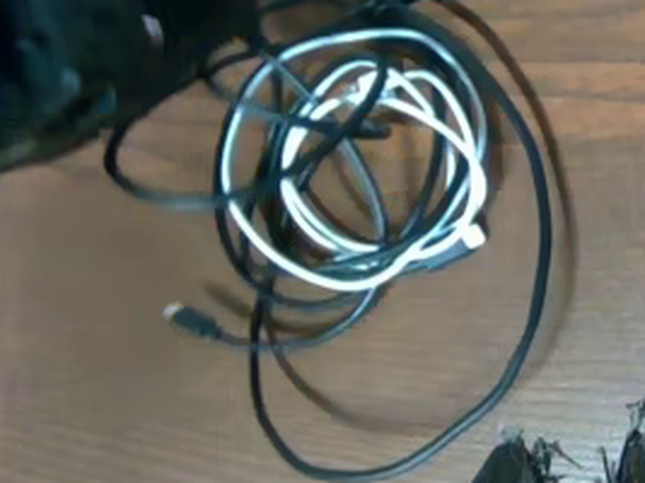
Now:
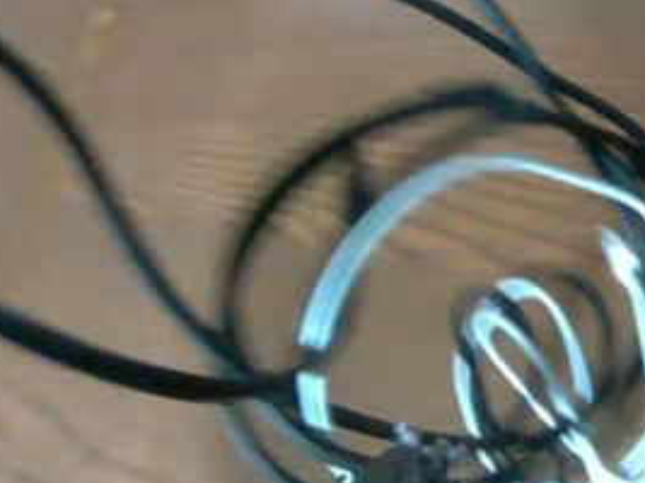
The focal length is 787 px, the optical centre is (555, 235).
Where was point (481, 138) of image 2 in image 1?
hidden
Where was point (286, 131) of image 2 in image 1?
out of view
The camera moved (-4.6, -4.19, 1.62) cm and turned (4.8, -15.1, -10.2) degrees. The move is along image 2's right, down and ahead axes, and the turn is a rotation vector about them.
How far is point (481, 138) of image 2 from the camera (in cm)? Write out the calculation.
In image 1: hidden, so can't triangulate
Depth ≈ 44.6 cm
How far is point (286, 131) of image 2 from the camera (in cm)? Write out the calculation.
In image 1: out of view, so can't triangulate
Depth ≈ 57.3 cm
